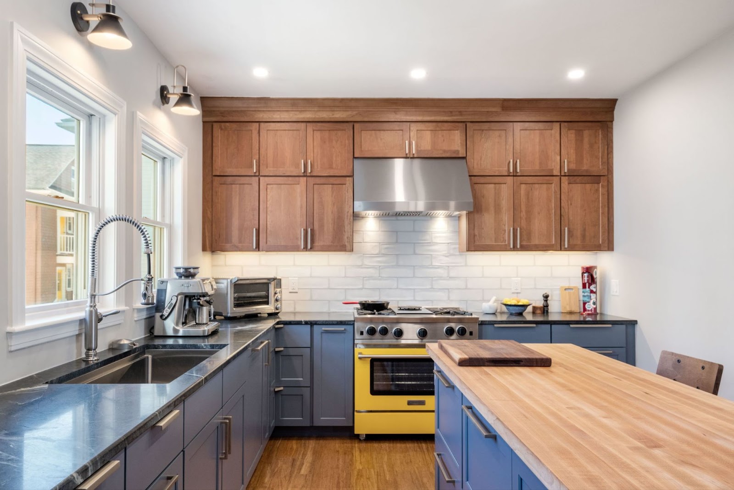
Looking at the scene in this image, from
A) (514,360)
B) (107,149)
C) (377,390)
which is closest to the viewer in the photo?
(514,360)

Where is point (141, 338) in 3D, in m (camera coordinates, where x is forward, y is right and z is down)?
(2.70, -1.28, 0.53)

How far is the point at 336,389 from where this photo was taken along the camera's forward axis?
3586 mm

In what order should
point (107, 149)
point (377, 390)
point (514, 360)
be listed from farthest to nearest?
point (377, 390) > point (107, 149) > point (514, 360)

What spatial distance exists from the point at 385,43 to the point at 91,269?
81.4 inches

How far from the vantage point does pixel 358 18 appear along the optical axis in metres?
2.61

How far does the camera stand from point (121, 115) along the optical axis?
98.0 inches

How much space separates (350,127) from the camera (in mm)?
3928

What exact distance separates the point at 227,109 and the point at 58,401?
2942 millimetres

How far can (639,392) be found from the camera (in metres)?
1.45

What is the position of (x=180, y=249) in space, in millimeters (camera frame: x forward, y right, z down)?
(3412, -1346, 30)

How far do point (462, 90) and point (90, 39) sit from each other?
8.69ft

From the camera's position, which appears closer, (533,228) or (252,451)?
(252,451)

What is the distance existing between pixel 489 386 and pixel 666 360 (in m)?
1.14

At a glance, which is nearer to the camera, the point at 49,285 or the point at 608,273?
the point at 49,285

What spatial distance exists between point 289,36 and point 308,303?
2.23 metres

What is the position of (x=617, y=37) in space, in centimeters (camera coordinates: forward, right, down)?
(285, 151, -125)

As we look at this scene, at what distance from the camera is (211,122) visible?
3.92 m

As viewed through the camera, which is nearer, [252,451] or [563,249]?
[252,451]

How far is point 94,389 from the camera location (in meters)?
1.58

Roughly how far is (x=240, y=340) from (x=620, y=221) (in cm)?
315

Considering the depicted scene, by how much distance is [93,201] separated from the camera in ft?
7.82

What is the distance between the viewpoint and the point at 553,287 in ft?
13.9
